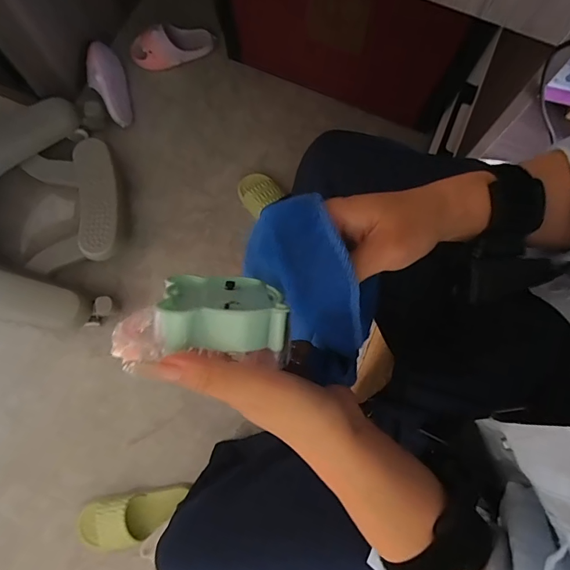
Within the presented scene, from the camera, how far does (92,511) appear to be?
0.862 m

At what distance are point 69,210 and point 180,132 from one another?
0.382 m

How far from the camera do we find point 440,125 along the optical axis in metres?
0.945

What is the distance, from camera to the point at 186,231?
107.2 centimetres

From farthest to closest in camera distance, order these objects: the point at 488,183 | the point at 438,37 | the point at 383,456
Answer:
1. the point at 438,37
2. the point at 488,183
3. the point at 383,456

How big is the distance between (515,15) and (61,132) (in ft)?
3.418

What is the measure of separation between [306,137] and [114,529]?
1.035 metres

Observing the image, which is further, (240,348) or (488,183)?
(488,183)

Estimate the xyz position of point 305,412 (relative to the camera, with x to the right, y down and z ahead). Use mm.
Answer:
(11, 70, 223)

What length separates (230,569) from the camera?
1.321 feet

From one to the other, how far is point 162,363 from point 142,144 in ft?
3.383

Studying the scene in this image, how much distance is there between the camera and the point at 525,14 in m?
0.381

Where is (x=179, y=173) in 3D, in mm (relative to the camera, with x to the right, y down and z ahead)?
(-286, -302, 1100)

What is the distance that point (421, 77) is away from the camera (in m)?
0.851

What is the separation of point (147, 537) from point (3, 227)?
83.9 centimetres

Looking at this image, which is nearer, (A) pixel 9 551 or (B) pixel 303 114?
(A) pixel 9 551

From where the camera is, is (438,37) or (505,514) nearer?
(505,514)

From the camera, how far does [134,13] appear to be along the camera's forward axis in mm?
1198

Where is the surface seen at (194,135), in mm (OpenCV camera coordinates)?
(-249, -409, 1108)

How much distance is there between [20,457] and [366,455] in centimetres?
100.1

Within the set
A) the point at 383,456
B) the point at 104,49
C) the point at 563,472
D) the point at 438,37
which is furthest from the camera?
the point at 104,49

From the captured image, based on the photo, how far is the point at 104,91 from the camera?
3.348 feet

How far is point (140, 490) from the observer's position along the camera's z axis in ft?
2.978
